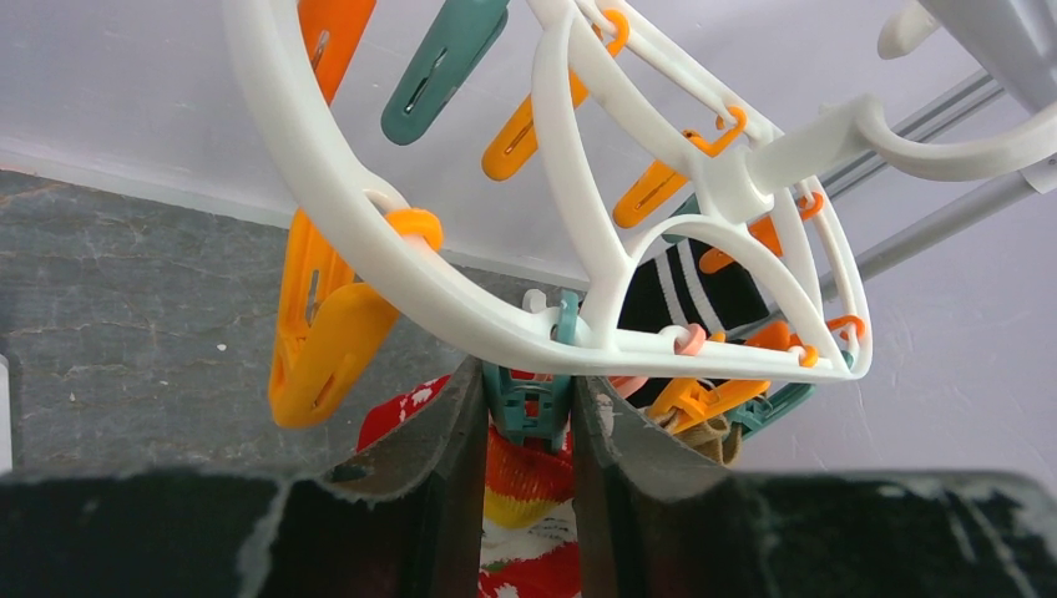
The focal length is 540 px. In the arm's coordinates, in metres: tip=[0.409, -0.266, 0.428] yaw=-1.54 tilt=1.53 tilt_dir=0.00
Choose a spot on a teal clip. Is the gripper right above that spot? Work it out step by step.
Teal clip: at (416, 106)
Where the gripper would land: (530, 368)
Error right in the image ≈ -0.047 m
Error up in the image ≈ 0.081 m
Image right, in the arm's axes = (cos(yaw), sin(yaw)) = (cos(-1.54), sin(-1.54)) = (0.031, -1.000)
Image up, in the arm's axes = (-sin(yaw), cos(yaw)) = (1.000, 0.031)
Move = error right × image right + error up × image up = -0.047 × (0.031, -1.000) + 0.081 × (1.000, 0.031) = (0.080, 0.050) m
Goal = tip + move = (0.409, -0.266) + (0.080, 0.050) = (0.489, -0.216) m
Distance to move = √(0.080² + 0.050²) = 0.094 m
Lined up (within 0.02 m)? 0.094 ≥ 0.02, so no
